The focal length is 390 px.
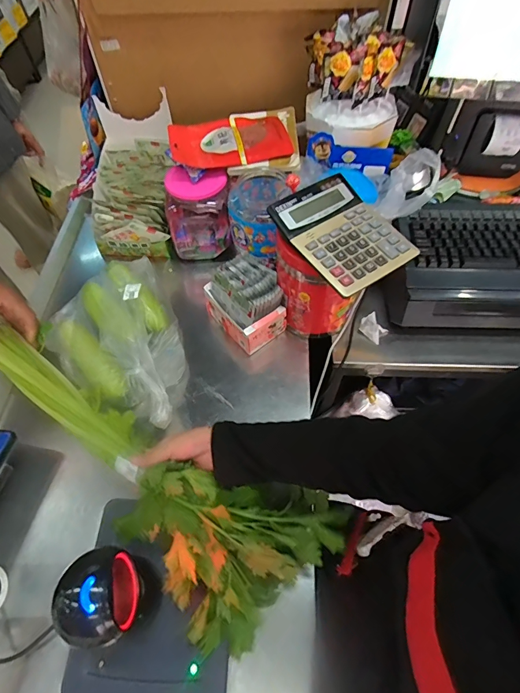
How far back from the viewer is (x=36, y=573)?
53.9cm

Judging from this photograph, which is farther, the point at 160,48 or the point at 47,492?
the point at 160,48

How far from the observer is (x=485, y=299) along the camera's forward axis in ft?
2.15

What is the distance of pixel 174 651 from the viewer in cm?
49.4

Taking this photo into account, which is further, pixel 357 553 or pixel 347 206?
pixel 347 206

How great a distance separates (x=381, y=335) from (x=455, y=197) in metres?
0.30

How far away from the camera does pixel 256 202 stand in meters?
0.74

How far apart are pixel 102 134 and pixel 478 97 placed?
75.0 cm

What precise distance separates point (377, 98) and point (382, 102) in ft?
0.05

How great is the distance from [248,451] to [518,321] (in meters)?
0.56

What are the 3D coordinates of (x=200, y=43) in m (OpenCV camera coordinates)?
(-0.113, -0.576, 0.734)

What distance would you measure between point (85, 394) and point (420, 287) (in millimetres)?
585

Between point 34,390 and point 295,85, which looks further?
point 295,85

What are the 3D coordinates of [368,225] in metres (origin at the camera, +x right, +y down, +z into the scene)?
(0.161, -0.180, 0.575)

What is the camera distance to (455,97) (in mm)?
688

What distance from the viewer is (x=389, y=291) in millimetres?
726

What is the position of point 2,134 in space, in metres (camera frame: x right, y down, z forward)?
(-0.695, -0.573, 1.043)

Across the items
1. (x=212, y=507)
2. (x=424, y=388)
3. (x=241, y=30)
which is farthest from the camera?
(x=424, y=388)

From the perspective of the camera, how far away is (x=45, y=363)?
63.2 cm

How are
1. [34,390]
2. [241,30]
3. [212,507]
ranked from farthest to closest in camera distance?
[241,30] > [34,390] > [212,507]

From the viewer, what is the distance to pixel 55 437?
0.65 metres

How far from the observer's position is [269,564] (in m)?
0.46

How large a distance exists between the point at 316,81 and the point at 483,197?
1.279ft
